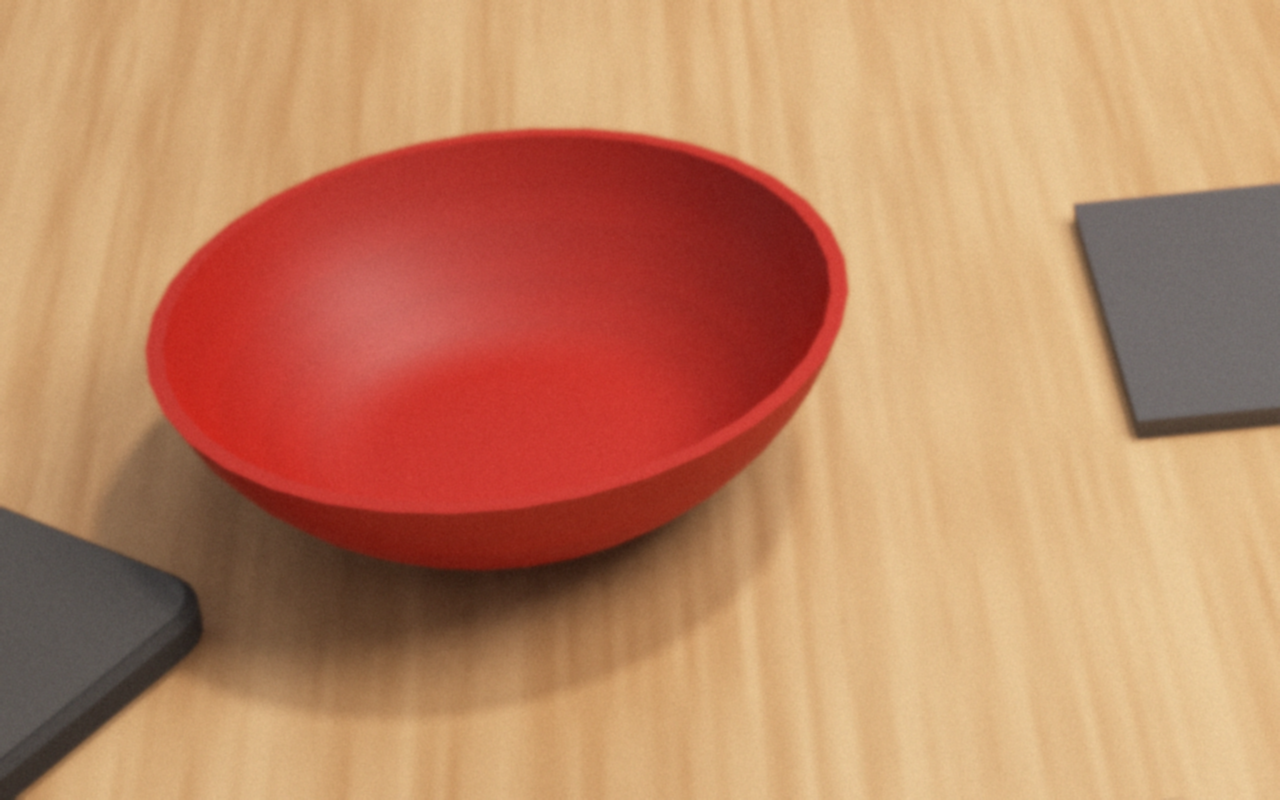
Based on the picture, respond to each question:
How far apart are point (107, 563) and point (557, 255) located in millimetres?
106

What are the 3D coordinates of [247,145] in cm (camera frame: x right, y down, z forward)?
(-8.0, -5.2, 66.8)

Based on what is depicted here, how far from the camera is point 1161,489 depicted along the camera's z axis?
54.2 centimetres

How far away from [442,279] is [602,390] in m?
0.040

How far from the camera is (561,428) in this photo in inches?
22.28

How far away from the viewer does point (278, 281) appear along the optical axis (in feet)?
1.903

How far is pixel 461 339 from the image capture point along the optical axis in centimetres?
58.9

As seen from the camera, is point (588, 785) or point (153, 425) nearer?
point (588, 785)

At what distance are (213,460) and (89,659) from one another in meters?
0.037

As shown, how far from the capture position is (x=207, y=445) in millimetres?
520

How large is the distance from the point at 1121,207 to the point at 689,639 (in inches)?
5.55

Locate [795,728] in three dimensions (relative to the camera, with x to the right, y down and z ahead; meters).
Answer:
(0.024, 0.050, 0.500)

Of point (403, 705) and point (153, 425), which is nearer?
point (403, 705)

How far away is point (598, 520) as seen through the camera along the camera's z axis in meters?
0.507

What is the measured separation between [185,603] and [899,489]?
0.394 feet

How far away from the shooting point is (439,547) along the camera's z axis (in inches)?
20.06

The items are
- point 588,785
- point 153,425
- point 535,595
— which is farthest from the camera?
point 153,425

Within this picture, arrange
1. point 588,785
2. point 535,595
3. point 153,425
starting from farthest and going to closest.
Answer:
point 153,425 → point 535,595 → point 588,785

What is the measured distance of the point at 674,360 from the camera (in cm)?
57.7

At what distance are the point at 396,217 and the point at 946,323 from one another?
0.332ft

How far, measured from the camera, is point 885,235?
2.021ft

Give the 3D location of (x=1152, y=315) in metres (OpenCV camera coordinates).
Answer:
(0.090, -0.015, 0.578)
